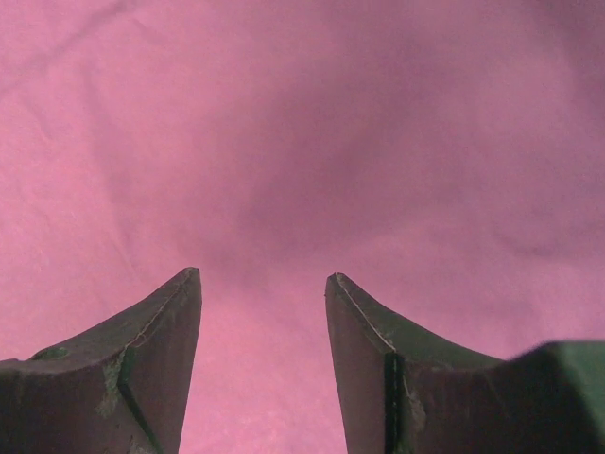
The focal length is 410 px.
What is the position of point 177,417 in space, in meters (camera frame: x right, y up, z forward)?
(-0.034, -0.052, 0.108)

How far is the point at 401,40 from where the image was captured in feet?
0.53

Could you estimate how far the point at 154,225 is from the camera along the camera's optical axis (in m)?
0.19

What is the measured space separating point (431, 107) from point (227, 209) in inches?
3.85

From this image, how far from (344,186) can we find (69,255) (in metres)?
0.14

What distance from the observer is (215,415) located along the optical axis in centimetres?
24.0

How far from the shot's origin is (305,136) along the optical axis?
175 millimetres

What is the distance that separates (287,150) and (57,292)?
5.61 inches

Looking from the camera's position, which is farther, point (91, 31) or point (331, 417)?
point (331, 417)

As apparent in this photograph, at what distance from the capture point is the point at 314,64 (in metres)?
0.16

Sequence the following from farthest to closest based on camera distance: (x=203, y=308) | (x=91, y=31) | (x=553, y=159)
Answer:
(x=203, y=308) > (x=553, y=159) > (x=91, y=31)

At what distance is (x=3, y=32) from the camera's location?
155mm

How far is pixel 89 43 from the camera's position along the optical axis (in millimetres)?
158

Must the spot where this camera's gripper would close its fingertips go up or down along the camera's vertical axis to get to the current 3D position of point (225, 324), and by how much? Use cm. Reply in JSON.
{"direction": "down", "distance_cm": 3.2}

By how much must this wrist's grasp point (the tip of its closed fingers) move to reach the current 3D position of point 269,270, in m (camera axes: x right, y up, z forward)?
(-0.001, -0.002, 0.053)

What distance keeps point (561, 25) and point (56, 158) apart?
21.4 centimetres

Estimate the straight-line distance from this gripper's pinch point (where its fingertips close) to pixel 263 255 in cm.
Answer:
5.0

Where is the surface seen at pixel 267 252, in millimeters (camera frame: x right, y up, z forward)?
(-17, -12, 197)

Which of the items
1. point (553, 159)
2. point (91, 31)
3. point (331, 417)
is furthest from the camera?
point (331, 417)

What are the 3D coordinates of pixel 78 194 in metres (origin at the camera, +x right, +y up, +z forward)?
(-0.105, 0.015, 0.184)

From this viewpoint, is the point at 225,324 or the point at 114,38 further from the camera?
the point at 225,324

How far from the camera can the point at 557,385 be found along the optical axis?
0.04m

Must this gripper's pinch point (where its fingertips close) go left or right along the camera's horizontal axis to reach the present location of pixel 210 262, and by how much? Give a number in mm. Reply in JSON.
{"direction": "left", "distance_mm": 31}

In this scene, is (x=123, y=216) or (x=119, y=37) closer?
(x=119, y=37)

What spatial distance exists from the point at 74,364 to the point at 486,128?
17.2 cm

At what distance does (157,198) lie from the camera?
18.5 centimetres

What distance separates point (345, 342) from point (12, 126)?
0.17 metres
